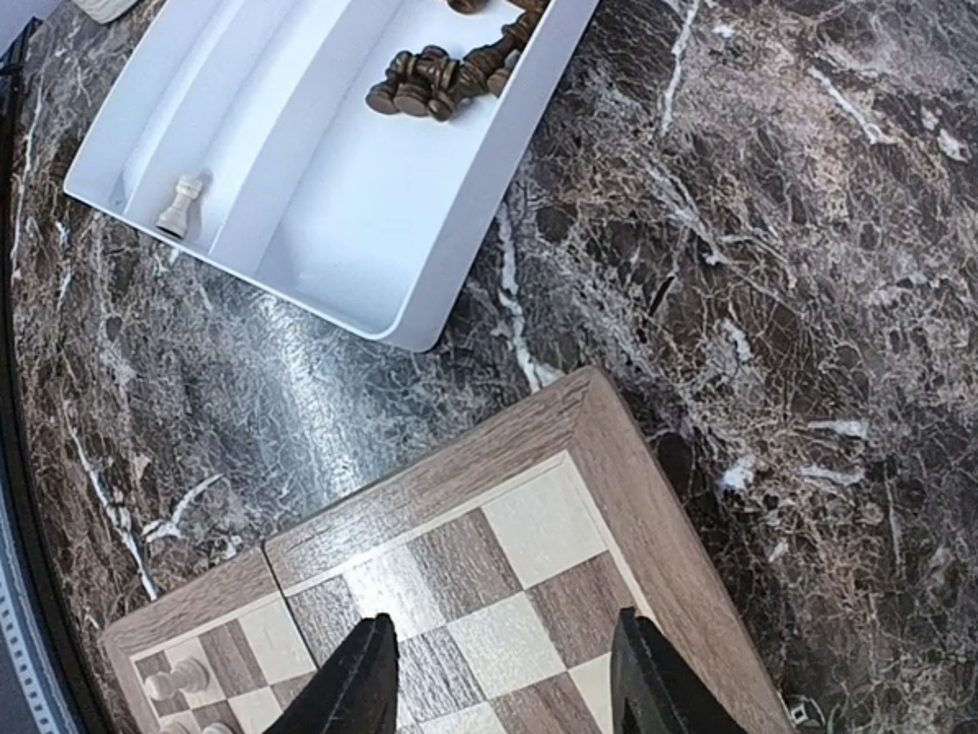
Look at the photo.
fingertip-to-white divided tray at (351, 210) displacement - 7 cm left / 5 cm up / 17 cm forward.
